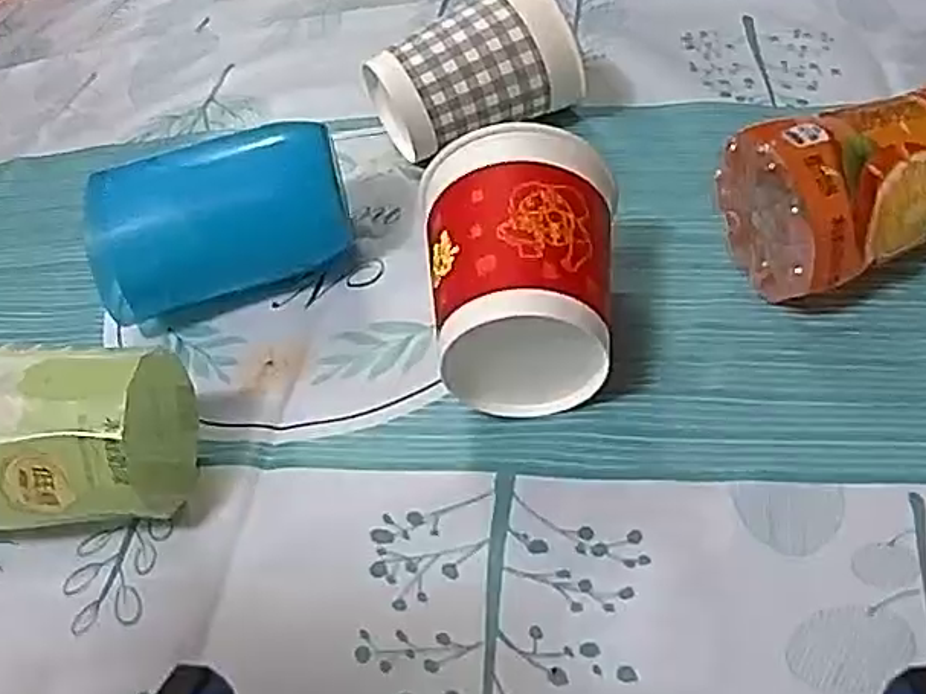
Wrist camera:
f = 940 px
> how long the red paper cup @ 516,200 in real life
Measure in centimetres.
9.7 cm
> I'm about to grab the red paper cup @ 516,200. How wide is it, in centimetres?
5.6 cm
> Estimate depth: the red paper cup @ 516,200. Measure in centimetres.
28.6 cm
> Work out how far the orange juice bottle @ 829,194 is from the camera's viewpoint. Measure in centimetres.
28.9 cm
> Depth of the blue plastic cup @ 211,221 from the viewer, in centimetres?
32.8 cm
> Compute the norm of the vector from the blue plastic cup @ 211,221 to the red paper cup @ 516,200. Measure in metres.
0.124 m
